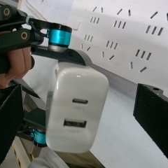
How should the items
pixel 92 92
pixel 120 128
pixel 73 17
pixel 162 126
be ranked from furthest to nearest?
pixel 73 17 > pixel 120 128 > pixel 162 126 > pixel 92 92

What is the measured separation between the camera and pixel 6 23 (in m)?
0.089

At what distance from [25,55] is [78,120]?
131 mm

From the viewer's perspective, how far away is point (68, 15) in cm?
29.9

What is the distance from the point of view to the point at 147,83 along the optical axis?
0.164m

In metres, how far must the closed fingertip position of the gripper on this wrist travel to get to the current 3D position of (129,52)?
0.097

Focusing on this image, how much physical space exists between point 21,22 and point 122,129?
0.587ft

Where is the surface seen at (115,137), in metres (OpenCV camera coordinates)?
(0.043, 0.073, 0.216)

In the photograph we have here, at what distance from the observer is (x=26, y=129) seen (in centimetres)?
9.7

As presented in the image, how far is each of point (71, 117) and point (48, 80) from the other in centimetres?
27.8

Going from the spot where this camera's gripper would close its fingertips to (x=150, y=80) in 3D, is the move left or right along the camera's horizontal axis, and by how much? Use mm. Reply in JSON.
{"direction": "right", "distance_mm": 72}

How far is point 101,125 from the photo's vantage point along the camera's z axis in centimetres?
23.3

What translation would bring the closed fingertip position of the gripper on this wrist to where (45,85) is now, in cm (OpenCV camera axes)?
(-8.2, -0.2, 22.9)

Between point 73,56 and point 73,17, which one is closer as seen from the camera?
point 73,56

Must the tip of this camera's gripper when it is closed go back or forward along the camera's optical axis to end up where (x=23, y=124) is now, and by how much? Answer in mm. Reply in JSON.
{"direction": "back", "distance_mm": 19}

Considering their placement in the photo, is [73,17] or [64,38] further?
[73,17]

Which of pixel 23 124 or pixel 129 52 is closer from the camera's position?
pixel 23 124

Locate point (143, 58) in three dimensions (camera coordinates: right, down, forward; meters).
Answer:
(0.061, -0.027, 0.168)

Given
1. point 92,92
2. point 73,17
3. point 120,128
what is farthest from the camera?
point 73,17

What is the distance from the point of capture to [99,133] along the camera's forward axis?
0.234 metres

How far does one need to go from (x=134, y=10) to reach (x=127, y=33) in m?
0.024

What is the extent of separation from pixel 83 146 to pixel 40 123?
3.6cm

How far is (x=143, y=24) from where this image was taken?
0.558ft

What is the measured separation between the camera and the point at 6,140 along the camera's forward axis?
0.077m

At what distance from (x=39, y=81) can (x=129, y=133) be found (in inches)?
9.34

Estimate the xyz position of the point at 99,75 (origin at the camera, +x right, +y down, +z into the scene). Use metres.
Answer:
(0.006, -0.004, 0.064)

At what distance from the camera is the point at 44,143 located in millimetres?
96
